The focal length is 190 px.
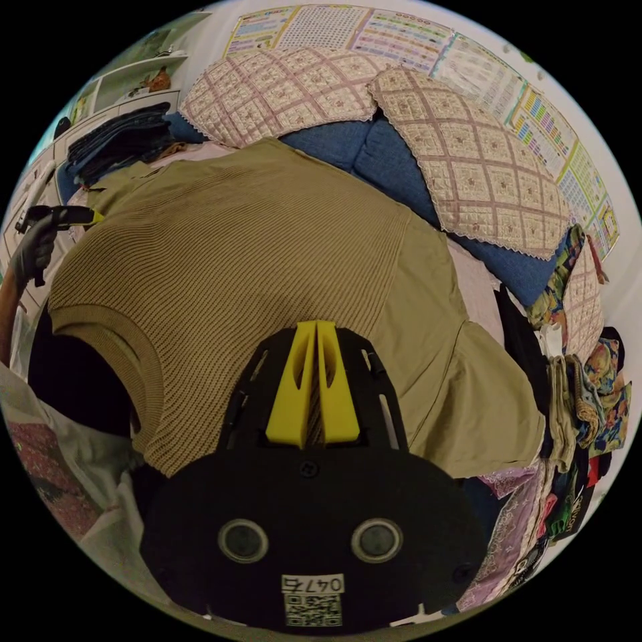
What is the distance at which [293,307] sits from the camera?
23.0 centimetres

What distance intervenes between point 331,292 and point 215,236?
0.667 feet

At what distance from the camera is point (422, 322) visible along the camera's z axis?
27.9 centimetres

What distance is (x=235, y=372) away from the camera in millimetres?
173

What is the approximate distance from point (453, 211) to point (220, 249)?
2.397 ft

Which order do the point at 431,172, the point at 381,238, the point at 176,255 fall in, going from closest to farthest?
1. the point at 176,255
2. the point at 381,238
3. the point at 431,172

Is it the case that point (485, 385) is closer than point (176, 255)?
No

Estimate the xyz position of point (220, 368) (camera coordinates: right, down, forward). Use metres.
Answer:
(-0.106, 0.043, 0.172)

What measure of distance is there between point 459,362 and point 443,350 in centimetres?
3.6

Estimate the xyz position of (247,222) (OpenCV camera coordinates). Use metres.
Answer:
(-0.131, -0.180, 0.282)

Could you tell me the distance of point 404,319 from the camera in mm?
273

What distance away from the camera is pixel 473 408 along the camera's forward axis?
0.24m

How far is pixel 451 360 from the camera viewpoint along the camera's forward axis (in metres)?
0.26

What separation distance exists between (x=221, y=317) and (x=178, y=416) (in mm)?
118

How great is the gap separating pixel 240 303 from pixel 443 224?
739mm

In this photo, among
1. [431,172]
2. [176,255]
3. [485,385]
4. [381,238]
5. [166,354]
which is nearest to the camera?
[166,354]

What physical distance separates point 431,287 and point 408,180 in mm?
469

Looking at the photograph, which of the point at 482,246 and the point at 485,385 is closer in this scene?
the point at 485,385

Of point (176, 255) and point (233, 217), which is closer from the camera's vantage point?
point (176, 255)

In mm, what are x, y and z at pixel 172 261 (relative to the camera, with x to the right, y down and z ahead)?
(-216, -92, 207)

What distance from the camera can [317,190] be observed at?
41.8cm

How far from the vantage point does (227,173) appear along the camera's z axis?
35.0 centimetres

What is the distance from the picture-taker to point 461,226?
523 mm
